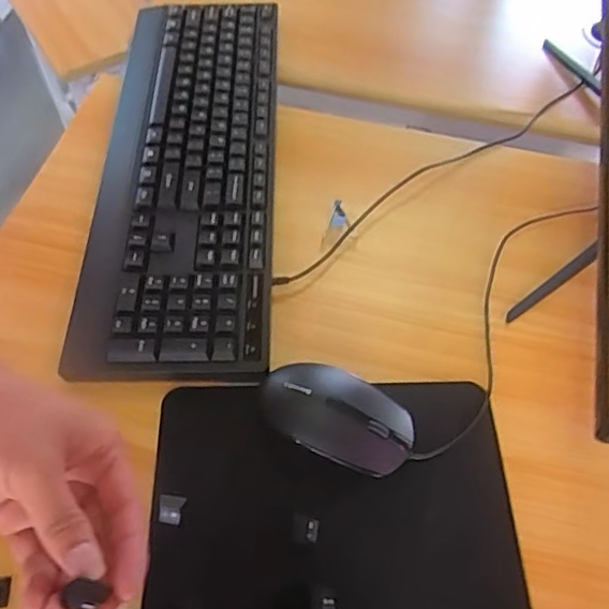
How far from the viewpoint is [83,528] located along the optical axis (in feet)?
0.929

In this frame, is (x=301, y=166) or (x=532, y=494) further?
(x=301, y=166)

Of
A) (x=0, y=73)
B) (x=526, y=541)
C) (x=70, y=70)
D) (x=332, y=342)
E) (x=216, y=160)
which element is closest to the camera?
(x=526, y=541)

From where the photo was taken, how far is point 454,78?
2.138 feet

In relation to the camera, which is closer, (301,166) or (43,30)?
(301,166)

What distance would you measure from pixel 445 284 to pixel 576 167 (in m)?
0.189

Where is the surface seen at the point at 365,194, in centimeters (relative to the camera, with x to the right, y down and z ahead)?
(5.4, -9.8, 54.6)

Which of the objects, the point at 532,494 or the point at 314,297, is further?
the point at 314,297

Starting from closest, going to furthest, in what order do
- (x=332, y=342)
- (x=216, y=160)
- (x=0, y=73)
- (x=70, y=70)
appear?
1. (x=332, y=342)
2. (x=216, y=160)
3. (x=70, y=70)
4. (x=0, y=73)

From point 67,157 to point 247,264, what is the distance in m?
0.216

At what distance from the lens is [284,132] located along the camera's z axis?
58.5cm

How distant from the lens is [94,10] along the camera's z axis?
4.064ft

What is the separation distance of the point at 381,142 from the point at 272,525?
0.361m

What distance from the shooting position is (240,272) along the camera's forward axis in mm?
481

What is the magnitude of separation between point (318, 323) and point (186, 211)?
0.147 meters

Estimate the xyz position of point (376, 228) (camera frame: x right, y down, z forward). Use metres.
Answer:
(0.063, -0.065, 0.531)

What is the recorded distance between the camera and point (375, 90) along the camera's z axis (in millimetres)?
651

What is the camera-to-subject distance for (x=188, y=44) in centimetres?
62.1

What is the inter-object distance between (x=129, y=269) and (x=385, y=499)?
0.850ft

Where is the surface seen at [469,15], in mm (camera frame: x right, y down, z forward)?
(191, -335, 713)

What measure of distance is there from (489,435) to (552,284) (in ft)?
0.471

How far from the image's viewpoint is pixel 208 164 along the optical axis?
0.532 metres

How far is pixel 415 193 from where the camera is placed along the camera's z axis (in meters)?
0.552
